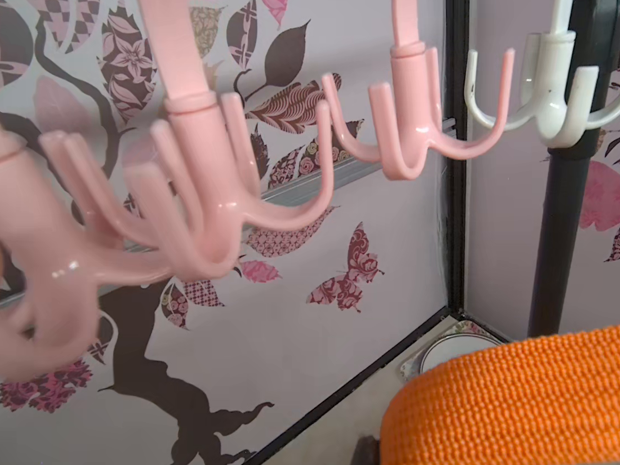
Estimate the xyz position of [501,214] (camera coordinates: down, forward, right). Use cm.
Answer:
(-3.6, 72.2, 40.1)

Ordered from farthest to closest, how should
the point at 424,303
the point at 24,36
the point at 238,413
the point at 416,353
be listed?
1. the point at 424,303
2. the point at 416,353
3. the point at 238,413
4. the point at 24,36

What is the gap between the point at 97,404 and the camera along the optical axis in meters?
0.550

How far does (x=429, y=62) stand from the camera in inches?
4.85

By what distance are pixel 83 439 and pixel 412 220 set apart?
2.095 feet

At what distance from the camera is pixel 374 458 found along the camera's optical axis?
0.079m

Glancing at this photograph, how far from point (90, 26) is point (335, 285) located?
49.2 cm

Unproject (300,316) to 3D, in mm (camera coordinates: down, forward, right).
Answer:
(145, 694, -11)

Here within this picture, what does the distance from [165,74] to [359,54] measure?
0.555 meters

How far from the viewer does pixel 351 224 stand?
0.696 metres

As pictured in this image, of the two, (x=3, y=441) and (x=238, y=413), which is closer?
(x=3, y=441)

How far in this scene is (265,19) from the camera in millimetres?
501

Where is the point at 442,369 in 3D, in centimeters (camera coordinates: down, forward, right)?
(3.1, 8.4, 3.2)

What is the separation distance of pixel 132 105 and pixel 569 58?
1.426 ft

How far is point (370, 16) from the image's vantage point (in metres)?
0.575

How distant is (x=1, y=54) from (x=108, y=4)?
0.335 ft

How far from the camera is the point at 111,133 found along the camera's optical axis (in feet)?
1.505

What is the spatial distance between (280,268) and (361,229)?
17.5cm

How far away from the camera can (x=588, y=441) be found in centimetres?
6.2

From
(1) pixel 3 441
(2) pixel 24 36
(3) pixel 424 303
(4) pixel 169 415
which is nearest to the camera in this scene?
(2) pixel 24 36

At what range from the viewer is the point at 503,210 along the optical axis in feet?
2.347

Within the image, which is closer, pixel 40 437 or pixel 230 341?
pixel 40 437
